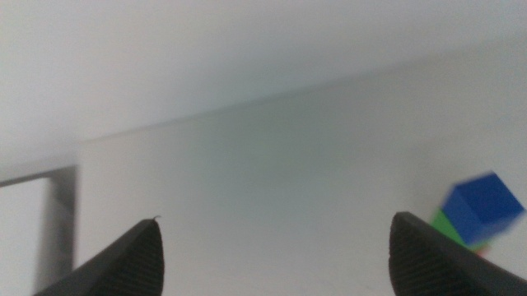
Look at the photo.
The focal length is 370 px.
By how much, and which way, is the blue cube off to the side of the gripper in centimeters? -> Right 21.9 cm.
